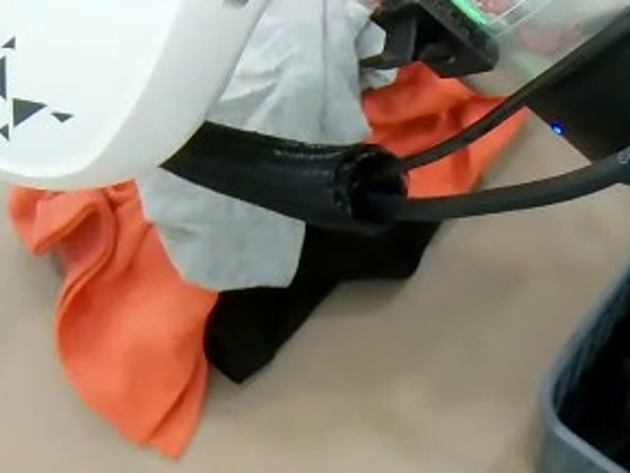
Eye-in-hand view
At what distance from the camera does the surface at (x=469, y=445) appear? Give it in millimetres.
Its depth is about 450 mm.
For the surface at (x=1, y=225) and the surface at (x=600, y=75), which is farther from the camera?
The more distant is the surface at (x=1, y=225).
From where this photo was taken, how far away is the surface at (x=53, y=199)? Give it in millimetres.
518 mm from the camera.
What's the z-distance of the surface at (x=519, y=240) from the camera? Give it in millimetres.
Around 513 mm.
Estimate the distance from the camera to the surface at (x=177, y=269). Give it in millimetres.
Its depth is about 471 mm.
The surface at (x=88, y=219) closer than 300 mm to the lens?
No.
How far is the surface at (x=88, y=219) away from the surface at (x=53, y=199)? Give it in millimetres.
Straight line: 39 mm.
